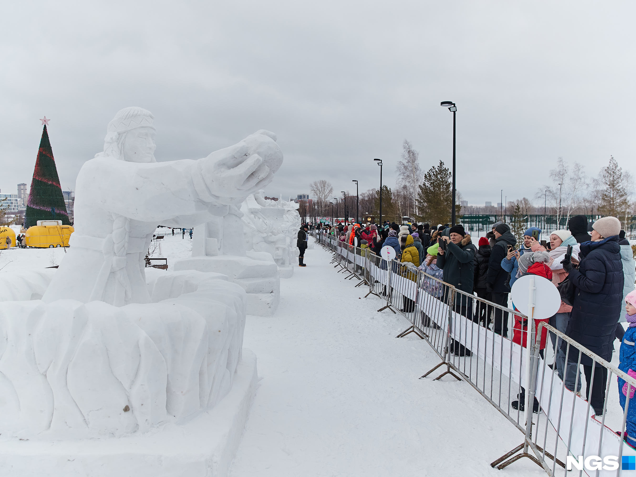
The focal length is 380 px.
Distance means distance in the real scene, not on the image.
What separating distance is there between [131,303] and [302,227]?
14.9 metres

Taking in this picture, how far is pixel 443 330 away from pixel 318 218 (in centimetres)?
7096

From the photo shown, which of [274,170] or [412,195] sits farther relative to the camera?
[412,195]

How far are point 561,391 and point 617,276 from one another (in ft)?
4.43

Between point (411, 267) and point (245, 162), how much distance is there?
4669mm

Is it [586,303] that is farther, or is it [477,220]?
[477,220]

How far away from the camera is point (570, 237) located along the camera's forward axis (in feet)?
14.2

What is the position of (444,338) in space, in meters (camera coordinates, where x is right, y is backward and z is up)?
(1.60, -4.81, -1.26)

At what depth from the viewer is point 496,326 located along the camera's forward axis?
5.00 meters

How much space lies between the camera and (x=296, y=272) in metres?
12.5

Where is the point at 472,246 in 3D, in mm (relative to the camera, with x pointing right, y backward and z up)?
(2016, -4952, -96)

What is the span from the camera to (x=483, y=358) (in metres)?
3.55

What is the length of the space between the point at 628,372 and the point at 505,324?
2.03 meters

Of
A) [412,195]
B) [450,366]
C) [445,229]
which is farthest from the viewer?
[412,195]

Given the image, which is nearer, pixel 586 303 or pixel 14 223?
pixel 586 303

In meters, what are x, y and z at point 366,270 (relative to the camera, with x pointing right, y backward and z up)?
(1.25, -9.69, -0.81)

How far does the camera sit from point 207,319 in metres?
2.24

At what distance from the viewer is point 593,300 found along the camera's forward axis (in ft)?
10.5

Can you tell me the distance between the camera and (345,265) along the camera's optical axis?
1340 cm

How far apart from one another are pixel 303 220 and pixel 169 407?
49.0 metres

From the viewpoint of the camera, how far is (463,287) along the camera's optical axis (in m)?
4.97

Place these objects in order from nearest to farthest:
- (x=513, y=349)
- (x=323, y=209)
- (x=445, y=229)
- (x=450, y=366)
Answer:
(x=513, y=349), (x=450, y=366), (x=445, y=229), (x=323, y=209)

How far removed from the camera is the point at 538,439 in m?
2.83
